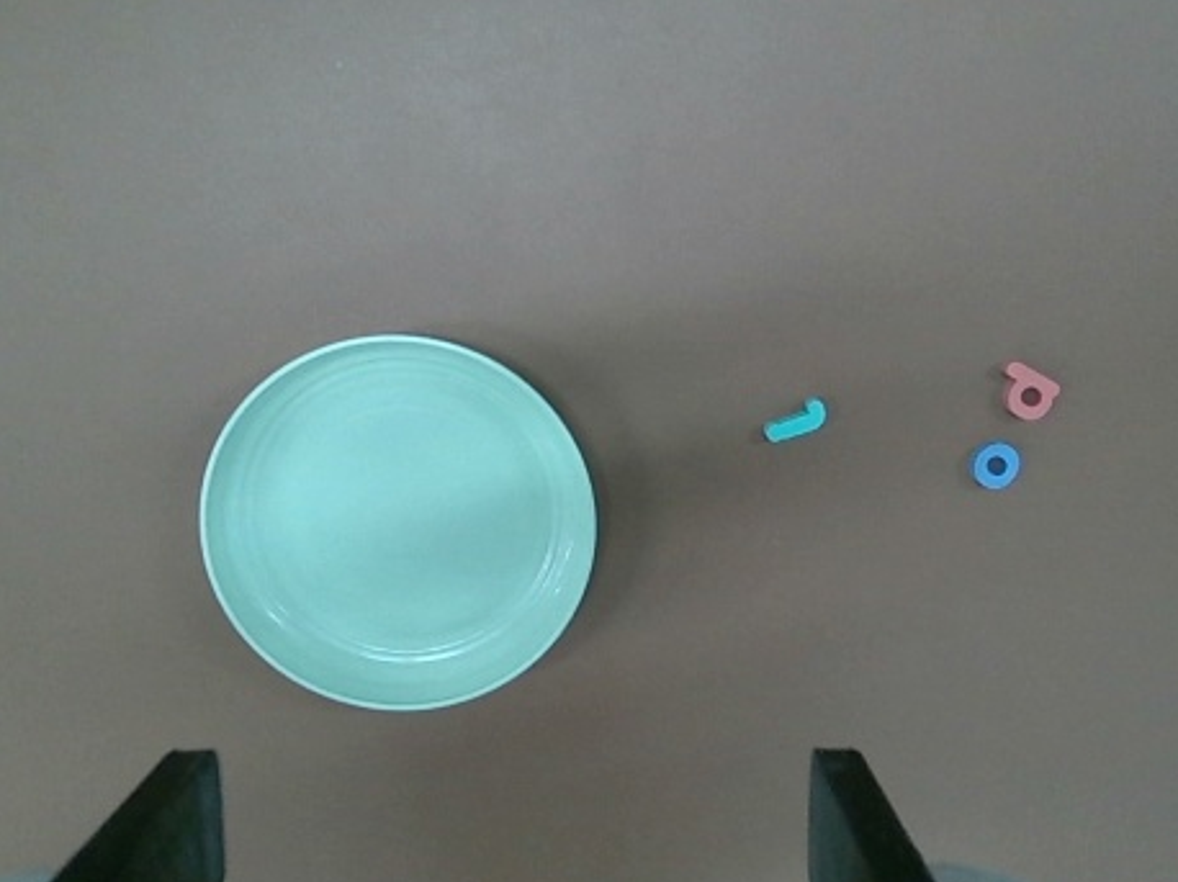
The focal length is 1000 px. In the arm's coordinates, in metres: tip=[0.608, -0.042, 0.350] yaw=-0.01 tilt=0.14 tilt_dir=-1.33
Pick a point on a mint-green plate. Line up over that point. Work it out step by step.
Mint-green plate: pixel (399, 505)
Spot straight below the gripper: (536, 362)
Offset right in the picture ≈ -0.073 m
Offset up in the picture ≈ -0.073 m
Picture right, in the arm's axes = (cos(yaw), sin(yaw)) = (cos(-0.01), sin(-0.01)) = (1.000, -0.010)
Picture up, in the arm's axes = (-sin(yaw), cos(yaw)) = (0.010, 1.000)
Move = offset right * picture right + offset up * picture up = -0.073 * (1.000, -0.010) + (-0.073) * (0.010, 1.000) = (-0.074, -0.072) m
Target = tip + move = (0.608, -0.042) + (-0.074, -0.072) = (0.534, -0.114) m
Distance to move = sqrt((-0.074)^2 + (-0.072)^2) = 0.103 m
Lined up to begin with (within 0.02 m)? 0.103 >= 0.02, so no
